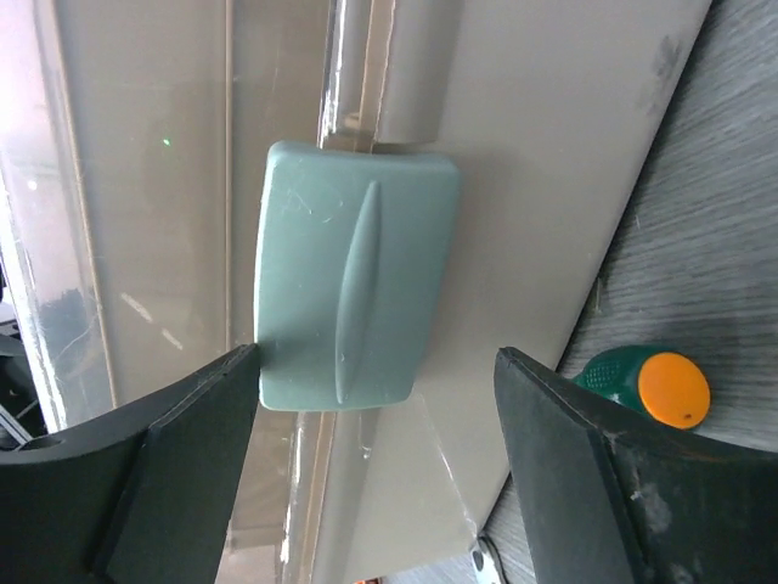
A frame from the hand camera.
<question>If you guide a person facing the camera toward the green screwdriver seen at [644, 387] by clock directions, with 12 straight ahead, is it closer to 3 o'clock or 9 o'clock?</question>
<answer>9 o'clock</answer>
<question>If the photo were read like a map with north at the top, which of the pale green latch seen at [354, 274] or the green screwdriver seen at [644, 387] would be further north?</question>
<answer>the pale green latch</answer>
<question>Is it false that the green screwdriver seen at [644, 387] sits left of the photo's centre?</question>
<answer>yes</answer>
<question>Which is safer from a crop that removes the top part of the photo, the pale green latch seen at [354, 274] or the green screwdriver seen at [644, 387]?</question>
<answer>the green screwdriver</answer>
